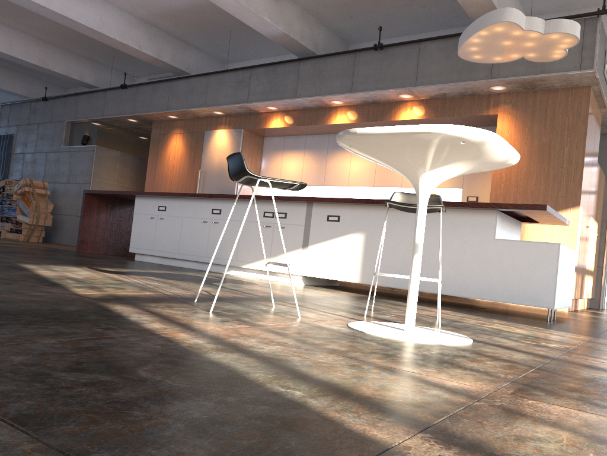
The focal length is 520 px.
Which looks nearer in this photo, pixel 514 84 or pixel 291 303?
pixel 291 303

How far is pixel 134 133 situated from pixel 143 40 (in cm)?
340

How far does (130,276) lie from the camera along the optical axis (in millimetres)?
4364

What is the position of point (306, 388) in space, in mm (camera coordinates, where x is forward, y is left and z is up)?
(1310, 47, -372)

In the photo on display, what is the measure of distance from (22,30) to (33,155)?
330cm

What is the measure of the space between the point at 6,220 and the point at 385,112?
868 cm

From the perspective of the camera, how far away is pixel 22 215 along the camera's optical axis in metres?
10.9

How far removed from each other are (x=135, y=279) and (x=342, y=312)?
1751mm

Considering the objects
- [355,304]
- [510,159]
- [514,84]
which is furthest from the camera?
[514,84]

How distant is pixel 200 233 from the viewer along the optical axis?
22.0 ft

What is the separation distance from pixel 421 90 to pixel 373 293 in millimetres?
3065

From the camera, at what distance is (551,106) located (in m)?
6.50

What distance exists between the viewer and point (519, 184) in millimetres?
6628

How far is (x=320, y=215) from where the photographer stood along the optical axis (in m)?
5.70

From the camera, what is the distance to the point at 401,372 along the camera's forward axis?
163 centimetres

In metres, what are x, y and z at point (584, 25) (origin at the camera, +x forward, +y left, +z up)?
(5.93, -2.91, 2.41)

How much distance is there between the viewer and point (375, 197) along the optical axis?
8653 millimetres

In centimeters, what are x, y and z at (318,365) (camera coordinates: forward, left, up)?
(160, 2, -38)

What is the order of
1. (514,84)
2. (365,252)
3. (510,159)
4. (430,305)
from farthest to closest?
1. (514,84)
2. (365,252)
3. (430,305)
4. (510,159)

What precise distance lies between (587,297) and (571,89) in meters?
2.90

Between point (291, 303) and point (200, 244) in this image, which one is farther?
point (200, 244)

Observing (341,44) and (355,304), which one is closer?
(355,304)

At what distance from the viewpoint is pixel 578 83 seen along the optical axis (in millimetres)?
6252
